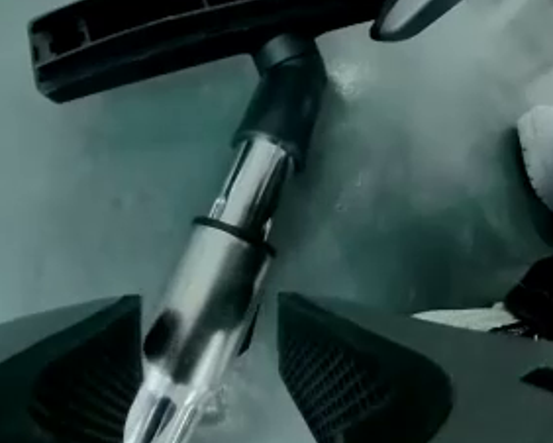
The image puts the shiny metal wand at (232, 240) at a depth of 119mm.
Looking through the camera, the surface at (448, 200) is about 224mm away.
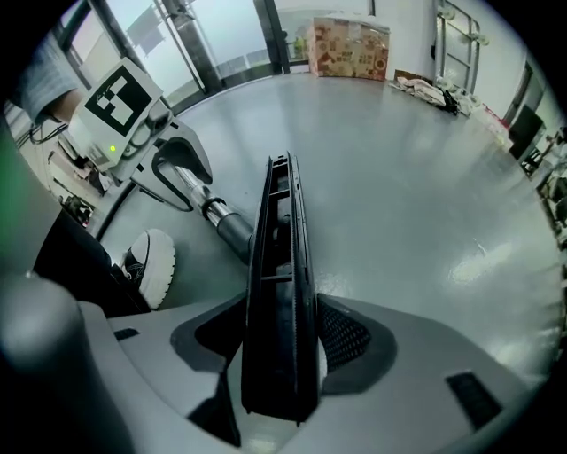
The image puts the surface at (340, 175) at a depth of 199mm.
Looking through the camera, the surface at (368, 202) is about 169mm away.
